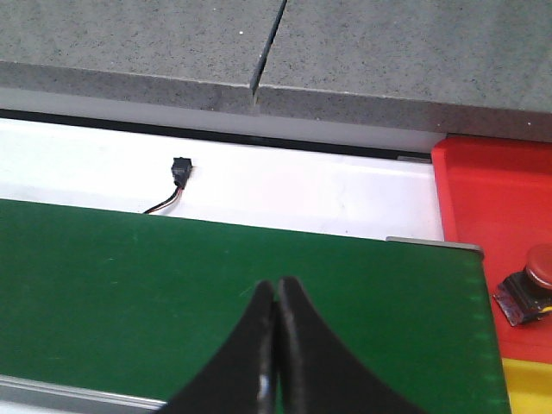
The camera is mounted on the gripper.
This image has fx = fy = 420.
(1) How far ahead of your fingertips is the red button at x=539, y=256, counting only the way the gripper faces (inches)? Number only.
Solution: 8.1
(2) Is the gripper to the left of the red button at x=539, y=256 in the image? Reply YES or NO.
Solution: YES
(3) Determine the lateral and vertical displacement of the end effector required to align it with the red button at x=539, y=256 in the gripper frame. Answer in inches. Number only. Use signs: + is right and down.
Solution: (8.2, 3.7)
